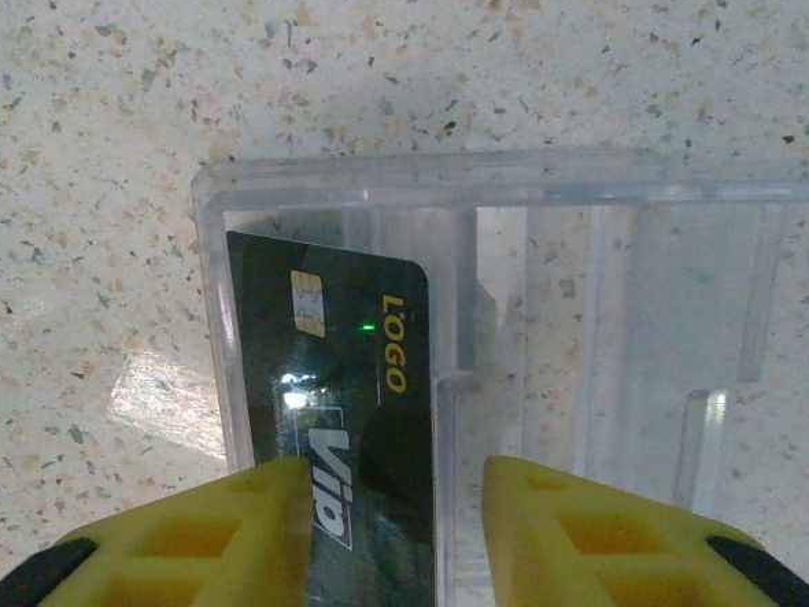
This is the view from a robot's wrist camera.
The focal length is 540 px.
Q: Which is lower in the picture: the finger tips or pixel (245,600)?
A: pixel (245,600)
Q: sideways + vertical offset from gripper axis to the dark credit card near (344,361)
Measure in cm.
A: 0.9 left, then 1.6 up
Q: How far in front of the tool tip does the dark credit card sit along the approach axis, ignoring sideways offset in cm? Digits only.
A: 1.4
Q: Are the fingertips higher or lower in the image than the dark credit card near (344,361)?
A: lower
